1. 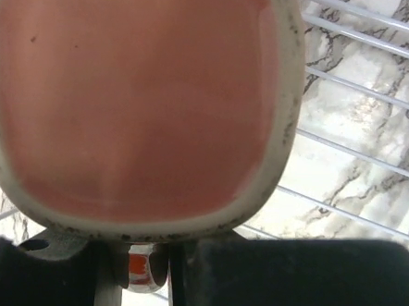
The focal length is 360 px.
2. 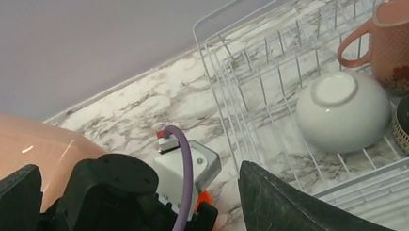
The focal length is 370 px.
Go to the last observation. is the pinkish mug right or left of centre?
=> right
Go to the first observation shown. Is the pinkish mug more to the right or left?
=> left
